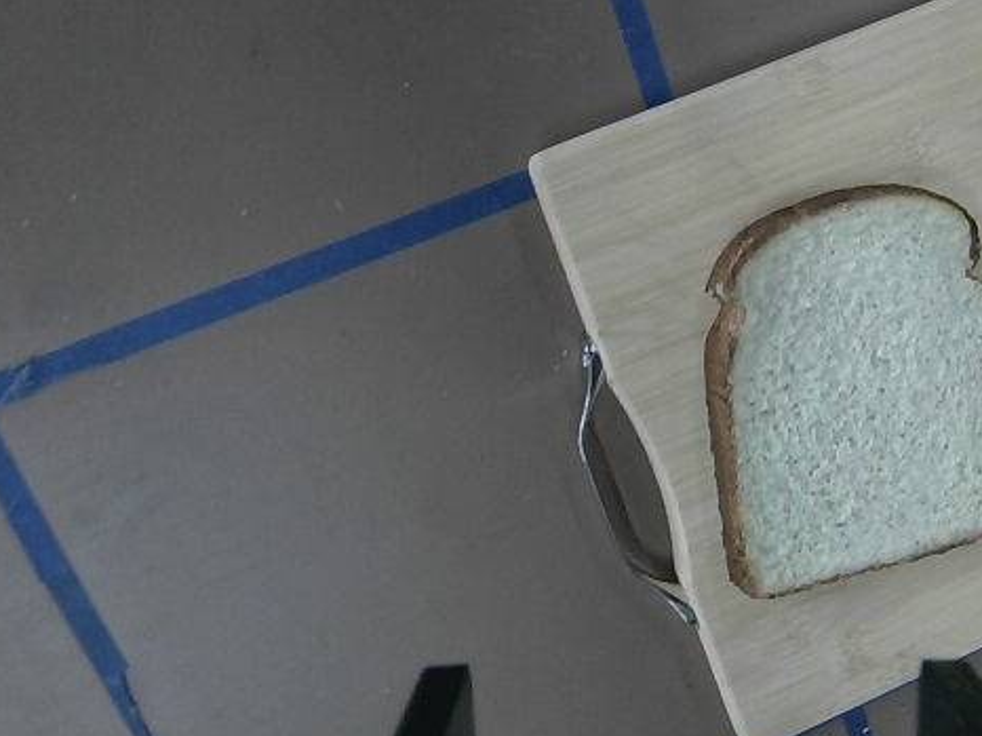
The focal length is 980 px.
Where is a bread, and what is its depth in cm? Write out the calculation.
Pixel: (852, 349)
Edge pixels: (830, 194), (879, 566)
Size in pixels = √((879 − 830)² + (566 − 194)²) = 375 px
True size ≈ 13.4 cm
Depth = focal length × true size ÷ size in pixels = 980 × 13.4 ÷ 375 = 35.0 cm
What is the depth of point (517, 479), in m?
0.343
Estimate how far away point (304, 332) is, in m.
0.317
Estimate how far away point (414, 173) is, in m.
0.313
